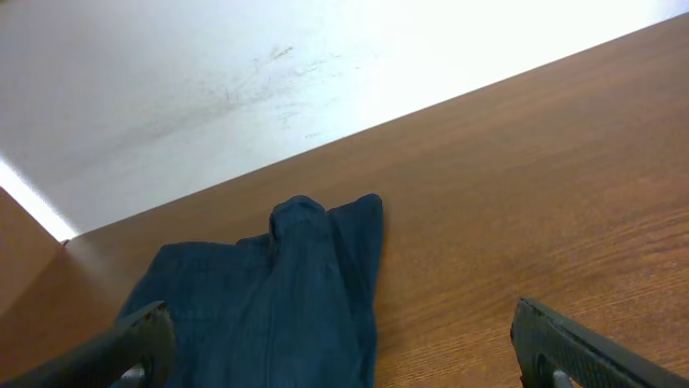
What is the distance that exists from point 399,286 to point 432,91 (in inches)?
15.83

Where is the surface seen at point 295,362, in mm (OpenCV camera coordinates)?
(-32, 107, 223)

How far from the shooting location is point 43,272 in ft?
1.941

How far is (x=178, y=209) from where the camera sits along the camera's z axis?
2.021 feet

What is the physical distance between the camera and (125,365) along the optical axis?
0.245ft

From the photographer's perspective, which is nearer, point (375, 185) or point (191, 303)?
point (191, 303)

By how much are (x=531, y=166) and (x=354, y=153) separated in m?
0.262

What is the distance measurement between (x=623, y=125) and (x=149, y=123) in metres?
0.675

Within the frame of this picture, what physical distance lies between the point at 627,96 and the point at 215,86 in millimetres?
585

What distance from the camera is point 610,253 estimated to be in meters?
0.276

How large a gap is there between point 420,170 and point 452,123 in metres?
0.129

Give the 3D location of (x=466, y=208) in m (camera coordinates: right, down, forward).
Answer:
(0.130, 0.014, 0.375)

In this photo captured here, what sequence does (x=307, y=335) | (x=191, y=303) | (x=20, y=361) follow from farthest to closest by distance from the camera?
(x=20, y=361), (x=191, y=303), (x=307, y=335)

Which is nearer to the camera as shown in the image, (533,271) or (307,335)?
(307,335)

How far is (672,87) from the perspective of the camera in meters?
0.427

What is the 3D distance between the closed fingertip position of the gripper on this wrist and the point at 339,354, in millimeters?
149

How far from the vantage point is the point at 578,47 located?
0.596m

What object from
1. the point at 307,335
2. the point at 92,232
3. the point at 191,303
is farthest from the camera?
the point at 92,232

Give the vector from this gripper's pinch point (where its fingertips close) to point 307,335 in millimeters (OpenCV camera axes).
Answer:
(-24, 60, 139)

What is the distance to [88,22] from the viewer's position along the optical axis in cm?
49.6

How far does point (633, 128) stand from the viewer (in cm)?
38.9

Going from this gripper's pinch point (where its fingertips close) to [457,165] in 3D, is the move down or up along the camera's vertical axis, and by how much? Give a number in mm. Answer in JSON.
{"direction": "up", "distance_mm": 72}

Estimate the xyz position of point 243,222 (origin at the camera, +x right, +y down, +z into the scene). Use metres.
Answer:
(-0.146, 0.039, 0.505)

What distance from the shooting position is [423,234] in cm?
36.4

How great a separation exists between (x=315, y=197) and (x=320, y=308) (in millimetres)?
261

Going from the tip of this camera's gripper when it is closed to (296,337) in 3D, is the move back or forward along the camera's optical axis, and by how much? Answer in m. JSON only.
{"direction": "forward", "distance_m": 0.140}
